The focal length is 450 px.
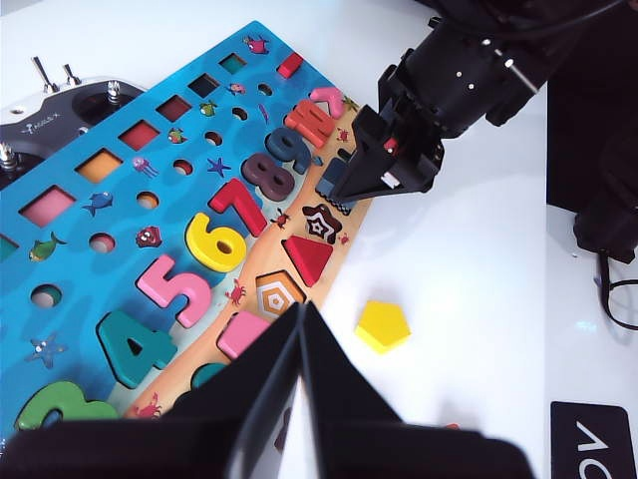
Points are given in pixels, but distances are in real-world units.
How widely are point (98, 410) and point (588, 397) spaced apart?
0.354 m

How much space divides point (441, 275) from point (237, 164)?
0.592 feet

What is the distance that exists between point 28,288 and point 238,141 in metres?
0.177

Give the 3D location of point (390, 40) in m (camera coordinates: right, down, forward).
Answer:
(0.087, -0.276, 0.626)

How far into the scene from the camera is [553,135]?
613 mm

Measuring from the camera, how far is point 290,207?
1.119ft

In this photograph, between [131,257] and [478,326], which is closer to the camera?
[131,257]

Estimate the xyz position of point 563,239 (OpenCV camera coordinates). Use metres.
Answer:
(0.257, -0.001, 0.495)

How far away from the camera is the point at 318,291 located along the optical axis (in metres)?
0.315

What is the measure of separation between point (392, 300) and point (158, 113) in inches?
8.51

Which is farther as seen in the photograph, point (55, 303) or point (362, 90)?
point (362, 90)

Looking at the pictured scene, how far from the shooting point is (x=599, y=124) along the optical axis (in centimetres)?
65.6

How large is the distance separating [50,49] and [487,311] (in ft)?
1.349

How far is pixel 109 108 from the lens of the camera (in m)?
0.329

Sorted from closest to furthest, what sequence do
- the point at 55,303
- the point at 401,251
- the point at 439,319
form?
the point at 55,303 < the point at 439,319 < the point at 401,251

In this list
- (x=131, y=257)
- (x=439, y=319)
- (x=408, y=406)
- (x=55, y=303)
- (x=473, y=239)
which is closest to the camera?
(x=55, y=303)

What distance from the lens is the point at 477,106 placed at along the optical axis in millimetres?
247

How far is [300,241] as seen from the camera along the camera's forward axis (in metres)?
0.322

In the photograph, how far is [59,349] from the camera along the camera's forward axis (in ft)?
0.709

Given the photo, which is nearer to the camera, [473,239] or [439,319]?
[439,319]

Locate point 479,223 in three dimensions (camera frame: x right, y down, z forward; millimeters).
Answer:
(140, -16, 416)

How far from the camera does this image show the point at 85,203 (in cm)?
26.0

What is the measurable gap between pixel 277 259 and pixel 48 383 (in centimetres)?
14.8
